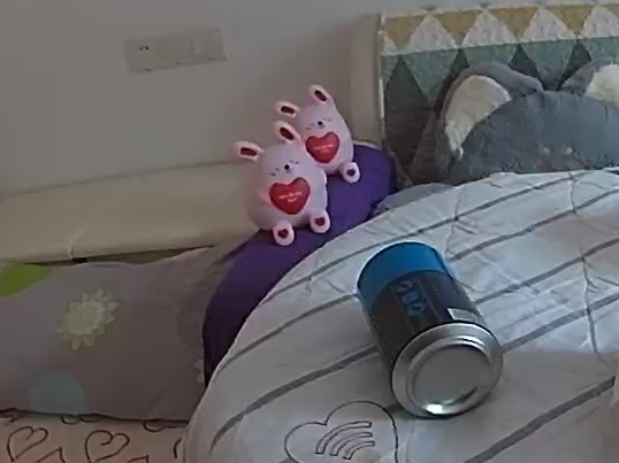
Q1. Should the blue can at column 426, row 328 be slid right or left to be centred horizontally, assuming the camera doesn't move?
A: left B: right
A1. A

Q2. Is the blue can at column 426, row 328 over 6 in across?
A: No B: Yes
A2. A

